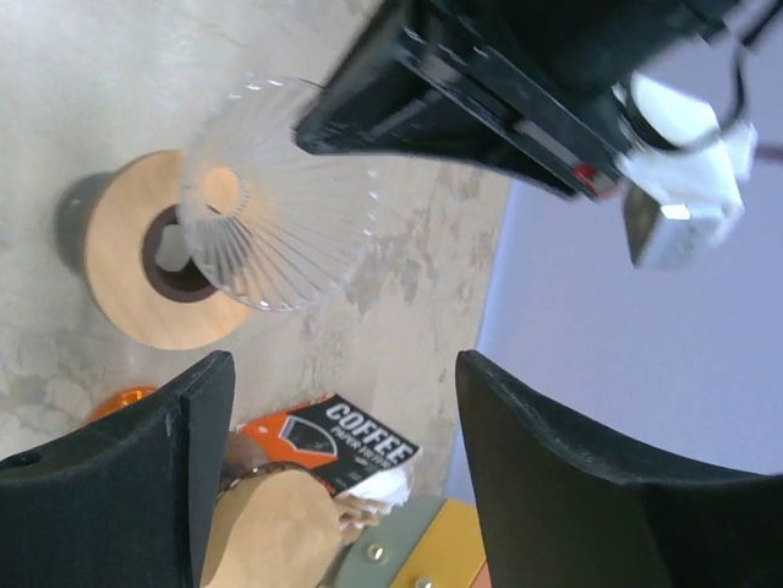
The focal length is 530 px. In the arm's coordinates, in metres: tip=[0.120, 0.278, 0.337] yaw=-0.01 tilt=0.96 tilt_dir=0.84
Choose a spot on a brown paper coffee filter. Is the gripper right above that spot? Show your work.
Brown paper coffee filter: pixel (273, 545)
Going straight down, the gripper lands at: (104, 270)
Error right in the picture ≈ 0.055 m
Error up in the picture ≈ -0.161 m
Picture right, in the arm's axes = (cos(yaw), sin(yaw)) = (cos(-0.01), sin(-0.01)) = (1.000, -0.010)
Picture up, in the arm's axes = (-sin(yaw), cos(yaw)) = (0.010, 1.000)
Move = error right × picture right + error up × picture up = 0.055 × (1.000, -0.010) + (-0.161) × (0.010, 1.000) = (0.053, -0.162) m
Goal = tip + move = (0.120, 0.278) + (0.053, -0.162) = (0.173, 0.116) m
Length of the move = √(0.053² + (-0.162)²) = 0.170 m
Lined up (within 0.02 m)? 0.170 ≥ 0.02, so no
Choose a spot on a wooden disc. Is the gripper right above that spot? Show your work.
Wooden disc: pixel (165, 324)
Going straight down, the gripper lands at: (104, 270)
Error right in the picture ≈ 0.031 m
Error up in the picture ≈ -0.036 m
Picture right, in the arm's axes = (cos(yaw), sin(yaw)) = (cos(-0.01), sin(-0.01)) = (1.000, -0.010)
Picture up, in the arm's axes = (-sin(yaw), cos(yaw)) = (0.010, 1.000)
Move = error right × picture right + error up × picture up = 0.031 × (1.000, -0.010) + (-0.036) × (0.010, 1.000) = (0.031, -0.036) m
Goal = tip + move = (0.120, 0.278) + (0.031, -0.036) = (0.151, 0.242) m
Length of the move = √(0.031² + (-0.036)²) = 0.048 m
Lined up (within 0.02 m)? 0.048 ≥ 0.02, so no
